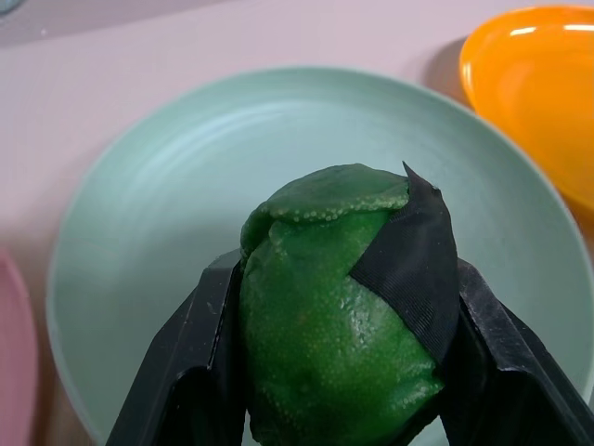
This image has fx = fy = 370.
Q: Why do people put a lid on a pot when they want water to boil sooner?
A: The lid traps heat and steam, so the water warms up faster.
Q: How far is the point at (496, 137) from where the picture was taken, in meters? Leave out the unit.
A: 0.166
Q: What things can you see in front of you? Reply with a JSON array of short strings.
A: ["green lumpy object with black tape on it", "black gripper fingers", "pale green plate", "orange dish", "pink object at the left edge"]
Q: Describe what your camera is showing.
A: A black gripper is holding a lumpy green object with a strip of black tape on it above a pale green plate, with an orange dish and something pink partly in view nearby.
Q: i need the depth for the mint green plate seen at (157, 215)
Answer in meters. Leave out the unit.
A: 0.153
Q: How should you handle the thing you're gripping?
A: Keep a gentle but steady hold so that it isn't squashed or dropped.
